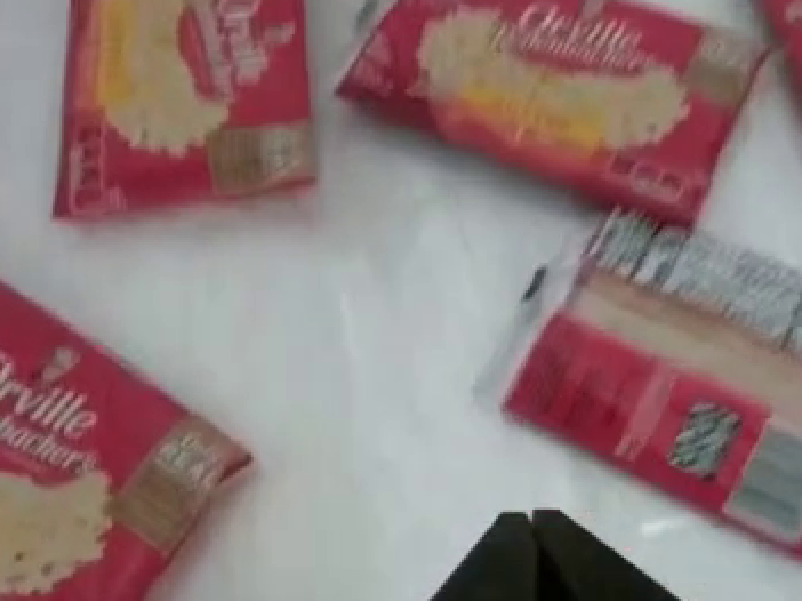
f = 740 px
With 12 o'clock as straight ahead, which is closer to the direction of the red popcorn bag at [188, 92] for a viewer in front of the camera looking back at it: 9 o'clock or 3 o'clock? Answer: 3 o'clock
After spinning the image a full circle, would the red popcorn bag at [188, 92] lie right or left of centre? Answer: Left
